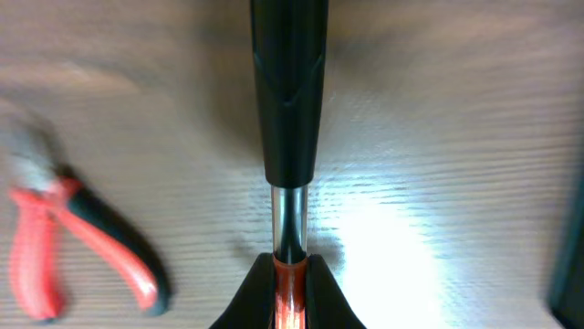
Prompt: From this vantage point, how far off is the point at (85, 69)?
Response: around 12.5 centimetres

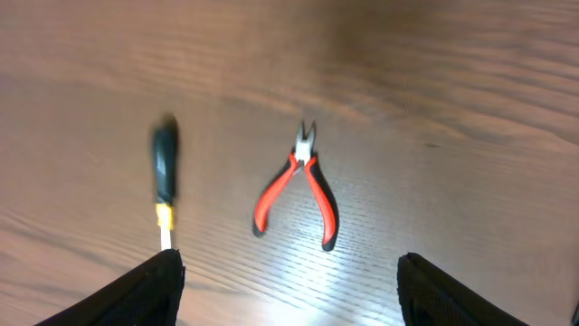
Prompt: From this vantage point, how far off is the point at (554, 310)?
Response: around 22.8 centimetres

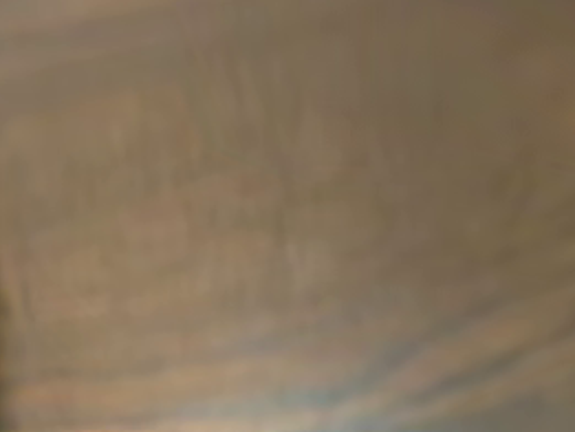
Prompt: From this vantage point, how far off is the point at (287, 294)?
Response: around 34.8 centimetres

